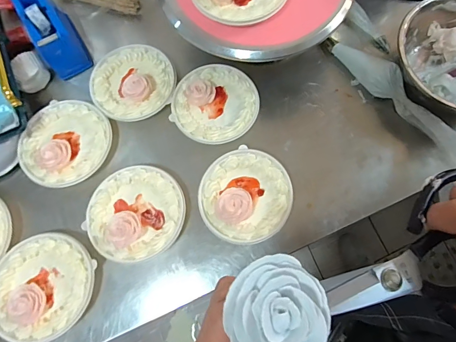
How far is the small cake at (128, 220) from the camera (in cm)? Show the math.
Edge pixels: (85, 213), (186, 213)
Actual span ≈ 14.7 cm
Span in pixels = 186 − 85 = 101 px
Focal length ≈ 350 px
Depth = focal length × actual span ÷ span in pixels = 350 × 14.7 ÷ 101 = 50.9 cm
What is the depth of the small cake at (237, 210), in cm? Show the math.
Edge pixels: (244, 145), (244, 245)
Actual span ≈ 15.0 cm
Span in pixels = 245 − 145 = 100 px
Depth = focal length × actual span ÷ span in pixels = 350 × 15.0 ÷ 100 = 52.5 cm
